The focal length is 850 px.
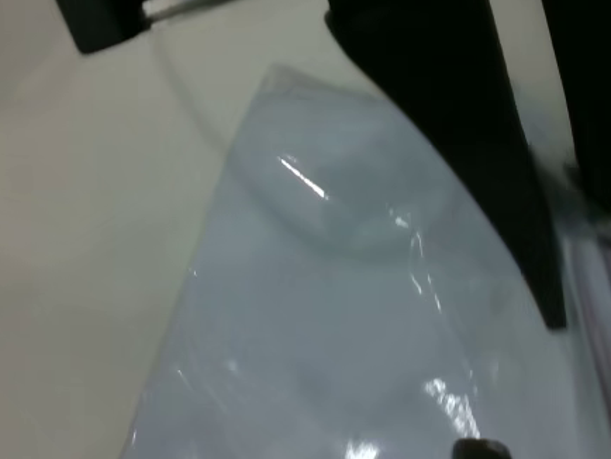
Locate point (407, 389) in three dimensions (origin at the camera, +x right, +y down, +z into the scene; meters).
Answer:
(0.032, 0.050, 0.264)

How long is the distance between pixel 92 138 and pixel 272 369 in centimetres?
11.5

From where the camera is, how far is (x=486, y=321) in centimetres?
26.4

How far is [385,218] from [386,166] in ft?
0.059

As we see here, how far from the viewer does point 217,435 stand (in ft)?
0.920

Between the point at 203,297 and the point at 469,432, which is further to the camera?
the point at 203,297

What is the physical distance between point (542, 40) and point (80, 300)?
7.17 inches

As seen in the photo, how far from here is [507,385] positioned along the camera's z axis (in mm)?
255

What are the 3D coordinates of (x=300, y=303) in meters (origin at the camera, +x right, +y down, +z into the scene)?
(-0.002, 0.025, 0.285)

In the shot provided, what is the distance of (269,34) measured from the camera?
0.315 meters

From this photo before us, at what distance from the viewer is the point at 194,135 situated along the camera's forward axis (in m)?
0.313

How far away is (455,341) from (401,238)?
0.127 ft

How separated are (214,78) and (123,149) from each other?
4.3 centimetres

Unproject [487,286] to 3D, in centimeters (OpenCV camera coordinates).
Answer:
(5.7, 1.8, 26.7)

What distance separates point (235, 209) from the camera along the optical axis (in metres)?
0.302

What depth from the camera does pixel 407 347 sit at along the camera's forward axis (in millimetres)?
268

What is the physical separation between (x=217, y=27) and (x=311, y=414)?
0.148m

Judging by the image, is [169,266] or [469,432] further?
[169,266]

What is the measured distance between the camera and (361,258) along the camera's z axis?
283 mm

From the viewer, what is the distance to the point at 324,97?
30.3cm

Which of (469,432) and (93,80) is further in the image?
(93,80)
